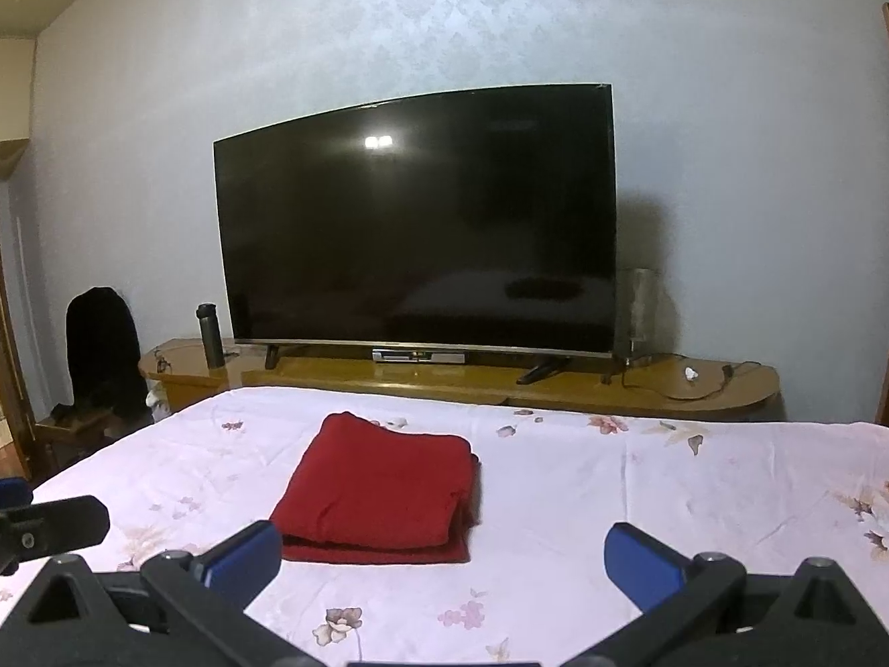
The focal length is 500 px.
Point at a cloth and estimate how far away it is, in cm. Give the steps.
Position in the image: (370, 493)
Opposite edges: (289, 484), (471, 495)
Apparent size = √((471 − 289)² + (495 − 484)²) = 182 px
Physical size ≈ 23.0 cm
Depth = focal length × physical size ÷ apparent size = 500 × 23.0 ÷ 182 = 63.2 cm
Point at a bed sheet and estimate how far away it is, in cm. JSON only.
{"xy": [545, 581], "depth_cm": 46.6}
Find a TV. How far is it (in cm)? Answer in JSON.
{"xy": [444, 221], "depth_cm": 119.0}
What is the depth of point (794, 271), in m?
1.20
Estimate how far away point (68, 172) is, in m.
1.80
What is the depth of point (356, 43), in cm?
134.8
